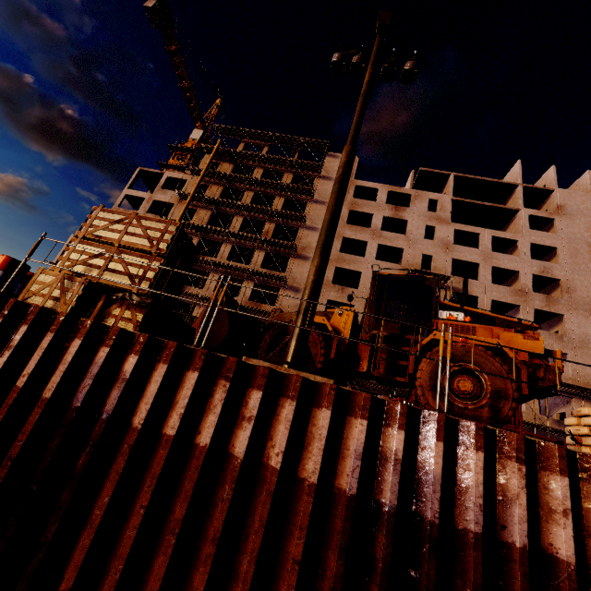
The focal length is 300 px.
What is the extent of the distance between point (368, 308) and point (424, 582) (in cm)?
609

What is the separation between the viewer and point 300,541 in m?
3.52

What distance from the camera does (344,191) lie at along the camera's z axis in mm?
6699

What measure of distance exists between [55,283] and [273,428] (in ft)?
17.6

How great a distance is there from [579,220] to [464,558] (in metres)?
44.0

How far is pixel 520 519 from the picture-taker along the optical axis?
3527 millimetres

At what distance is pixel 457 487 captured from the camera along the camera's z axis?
3791 millimetres

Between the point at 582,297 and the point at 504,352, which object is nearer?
the point at 504,352

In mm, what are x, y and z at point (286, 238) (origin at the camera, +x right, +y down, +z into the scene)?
(-1131, -7321, 38094)

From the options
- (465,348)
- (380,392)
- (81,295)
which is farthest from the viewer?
(380,392)

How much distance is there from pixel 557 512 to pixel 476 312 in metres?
5.14

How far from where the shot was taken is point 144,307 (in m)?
6.09

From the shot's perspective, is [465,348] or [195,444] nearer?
[195,444]

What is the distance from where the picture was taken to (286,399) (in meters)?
4.22

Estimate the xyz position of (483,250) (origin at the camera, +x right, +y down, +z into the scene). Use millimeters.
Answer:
(20529, -4893, 32281)

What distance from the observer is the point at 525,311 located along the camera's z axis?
2930cm

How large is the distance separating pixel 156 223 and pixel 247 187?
32682mm

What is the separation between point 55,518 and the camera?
371cm

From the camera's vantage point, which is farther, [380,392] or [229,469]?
[380,392]

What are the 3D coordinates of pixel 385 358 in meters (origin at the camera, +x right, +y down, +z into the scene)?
(2.22, 1.56, 7.30)

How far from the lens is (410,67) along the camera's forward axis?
920 centimetres

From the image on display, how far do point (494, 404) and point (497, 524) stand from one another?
2.81 metres

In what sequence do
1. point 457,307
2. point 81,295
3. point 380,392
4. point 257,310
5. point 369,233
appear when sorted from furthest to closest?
point 369,233 → point 257,310 → point 380,392 → point 457,307 → point 81,295
